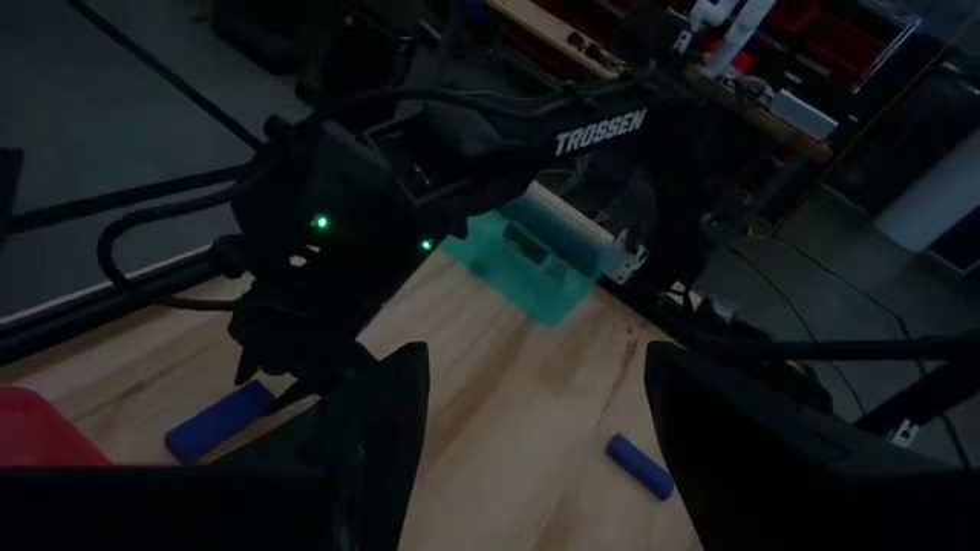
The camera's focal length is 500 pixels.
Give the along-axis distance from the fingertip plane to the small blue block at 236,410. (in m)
0.226 m in the pointing direction.
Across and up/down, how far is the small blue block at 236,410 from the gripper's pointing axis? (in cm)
You'd move 20.9 cm left and 16.9 cm down.
